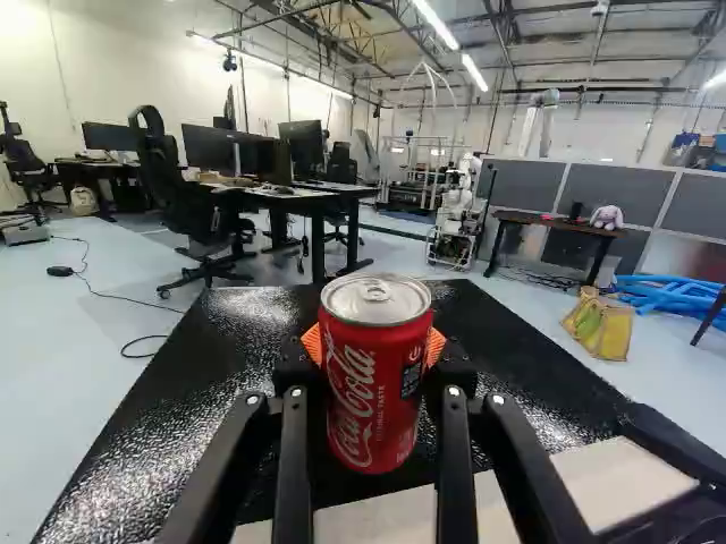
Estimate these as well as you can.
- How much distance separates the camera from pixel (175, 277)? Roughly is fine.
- roughly 2.29 m
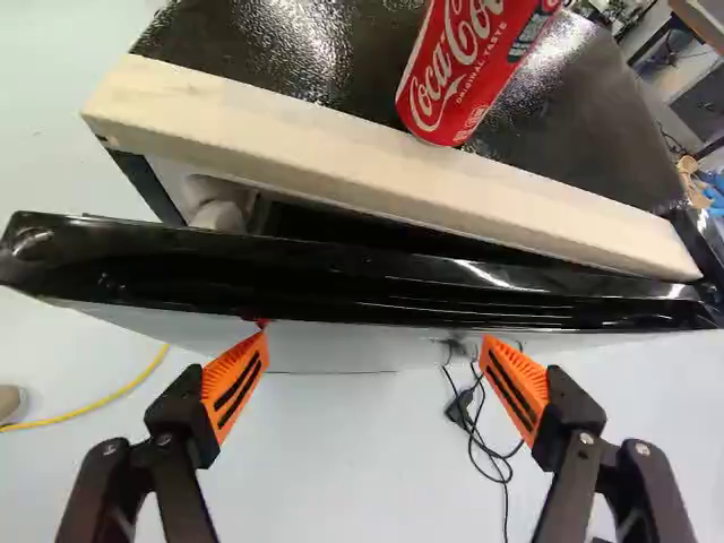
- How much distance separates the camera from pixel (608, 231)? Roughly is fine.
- roughly 0.20 m
